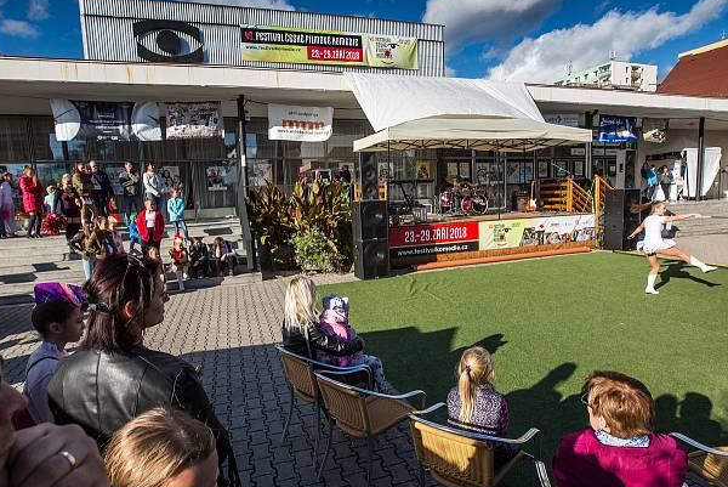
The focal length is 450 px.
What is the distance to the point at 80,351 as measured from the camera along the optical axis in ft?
7.02

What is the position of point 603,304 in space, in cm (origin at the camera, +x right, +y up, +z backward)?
(421, -107, -775)

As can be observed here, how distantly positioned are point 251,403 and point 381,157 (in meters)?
14.5

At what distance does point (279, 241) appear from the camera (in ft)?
39.5

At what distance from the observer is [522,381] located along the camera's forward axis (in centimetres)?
488

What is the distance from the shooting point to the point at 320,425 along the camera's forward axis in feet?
13.8

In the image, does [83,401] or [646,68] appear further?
[646,68]

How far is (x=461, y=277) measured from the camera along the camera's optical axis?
414 inches

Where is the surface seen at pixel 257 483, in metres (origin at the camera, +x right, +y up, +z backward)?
(-0.84, -1.91, -3.55)

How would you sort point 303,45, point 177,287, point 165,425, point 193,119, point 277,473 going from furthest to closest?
point 303,45 > point 193,119 > point 177,287 > point 277,473 > point 165,425

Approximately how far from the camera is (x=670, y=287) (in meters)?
8.53

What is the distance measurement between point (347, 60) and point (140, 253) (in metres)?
14.0

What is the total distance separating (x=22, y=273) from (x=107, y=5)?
1429 centimetres

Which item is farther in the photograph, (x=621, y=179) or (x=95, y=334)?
(x=621, y=179)

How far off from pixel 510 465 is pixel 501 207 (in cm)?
1859

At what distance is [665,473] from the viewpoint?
215 centimetres

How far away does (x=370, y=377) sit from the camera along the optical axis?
13.3 feet

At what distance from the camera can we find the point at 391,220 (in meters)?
13.4

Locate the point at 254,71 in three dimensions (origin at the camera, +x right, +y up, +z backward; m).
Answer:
(-3.01, 4.74, -12.72)

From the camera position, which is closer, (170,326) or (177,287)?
(170,326)

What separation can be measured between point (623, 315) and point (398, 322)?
11.8ft

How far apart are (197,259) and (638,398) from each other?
34.7 ft

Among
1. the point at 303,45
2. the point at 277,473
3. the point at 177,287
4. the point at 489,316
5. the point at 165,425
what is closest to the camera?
the point at 165,425
